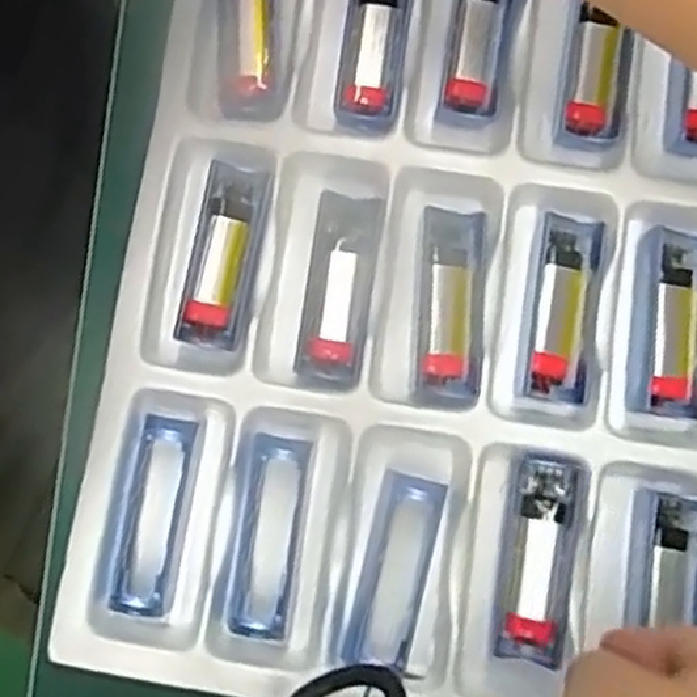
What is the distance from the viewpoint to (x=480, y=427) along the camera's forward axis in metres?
0.392

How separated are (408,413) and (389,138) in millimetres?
118

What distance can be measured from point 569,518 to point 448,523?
4.8 centimetres

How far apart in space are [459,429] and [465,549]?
0.048 metres

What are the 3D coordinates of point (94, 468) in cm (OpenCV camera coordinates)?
(-10.6, 4.9, 39.1)

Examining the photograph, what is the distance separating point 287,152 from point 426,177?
0.202 ft

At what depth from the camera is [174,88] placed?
0.401 metres

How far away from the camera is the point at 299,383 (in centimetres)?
39.4

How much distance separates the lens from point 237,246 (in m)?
0.399

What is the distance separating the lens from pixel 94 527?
0.392 meters

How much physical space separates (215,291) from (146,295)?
0.104 feet

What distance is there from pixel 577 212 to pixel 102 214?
22.3 centimetres

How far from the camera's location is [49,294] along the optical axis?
42.4cm

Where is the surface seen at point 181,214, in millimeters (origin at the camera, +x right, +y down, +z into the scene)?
(-74, -60, 403)

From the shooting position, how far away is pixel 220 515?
0.386 metres

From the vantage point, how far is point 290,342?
0.398m

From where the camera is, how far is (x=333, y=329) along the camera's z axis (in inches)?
15.62

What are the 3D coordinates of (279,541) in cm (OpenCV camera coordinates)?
(-2.9, 7.9, 39.8)
